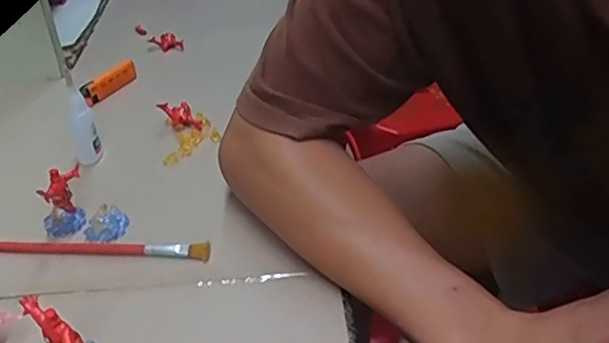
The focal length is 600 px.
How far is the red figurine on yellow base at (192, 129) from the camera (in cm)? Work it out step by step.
Edges: (156, 105), (219, 141)
Physical size: about 7.2 cm
Apparent size = sqrt((219 - 156)^2 + (141 - 105)^2) = 73 px
Distance = focal length * physical size / apparent size = 600 * 7.2 / 73 = 59.2 cm
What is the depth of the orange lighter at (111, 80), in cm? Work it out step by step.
Edges: (83, 97), (135, 66)
Physical size: about 6.9 cm
Apparent size = sqrt((135 - 83)^2 + (97 - 66)^2) = 61 px
Distance = focal length * physical size / apparent size = 600 * 6.9 / 61 = 67.9 cm
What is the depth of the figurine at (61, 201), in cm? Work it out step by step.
Edges: (55, 167), (65, 237)
Physical size: about 5.6 cm
Apparent size = sqrt((65 - 55)^2 + (237 - 167)^2) = 71 px
Distance = focal length * physical size / apparent size = 600 * 5.6 / 71 = 47.3 cm
